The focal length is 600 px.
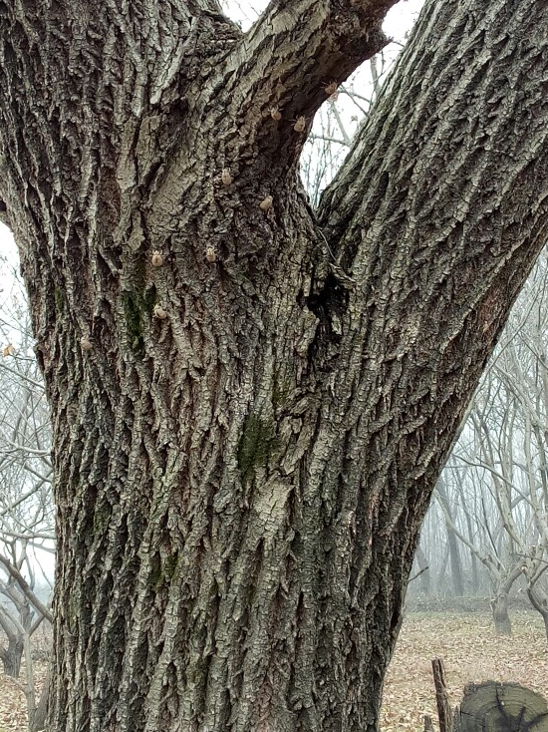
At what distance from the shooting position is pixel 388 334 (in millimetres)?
1284

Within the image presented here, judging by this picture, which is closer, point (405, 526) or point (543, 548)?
point (405, 526)

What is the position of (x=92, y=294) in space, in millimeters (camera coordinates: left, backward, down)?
(390, -1294, -153)

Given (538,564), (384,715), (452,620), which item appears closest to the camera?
(384,715)

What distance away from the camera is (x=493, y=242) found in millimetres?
1276

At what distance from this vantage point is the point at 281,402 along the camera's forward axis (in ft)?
4.16

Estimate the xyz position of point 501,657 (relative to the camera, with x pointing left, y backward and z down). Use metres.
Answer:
(-3.44, -9.10, 4.41)

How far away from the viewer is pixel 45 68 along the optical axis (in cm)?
127

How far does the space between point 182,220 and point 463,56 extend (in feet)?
2.33

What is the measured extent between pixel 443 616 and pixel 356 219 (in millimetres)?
17129

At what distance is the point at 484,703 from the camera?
227 centimetres

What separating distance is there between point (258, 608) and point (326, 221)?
2.87 feet

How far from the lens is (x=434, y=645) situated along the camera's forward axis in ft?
35.3

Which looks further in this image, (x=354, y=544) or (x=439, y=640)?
(x=439, y=640)

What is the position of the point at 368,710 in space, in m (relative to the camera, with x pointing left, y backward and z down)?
(-0.20, -1.25, 0.72)

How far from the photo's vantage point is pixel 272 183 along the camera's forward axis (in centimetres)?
128

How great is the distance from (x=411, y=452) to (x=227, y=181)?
678 millimetres

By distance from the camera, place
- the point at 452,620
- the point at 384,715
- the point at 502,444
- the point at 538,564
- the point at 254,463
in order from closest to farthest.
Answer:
1. the point at 254,463
2. the point at 384,715
3. the point at 538,564
4. the point at 502,444
5. the point at 452,620

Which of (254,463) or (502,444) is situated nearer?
(254,463)

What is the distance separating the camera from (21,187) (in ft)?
4.36

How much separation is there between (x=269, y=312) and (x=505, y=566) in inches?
480

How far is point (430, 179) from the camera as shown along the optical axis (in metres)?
1.30

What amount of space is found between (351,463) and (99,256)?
0.68m
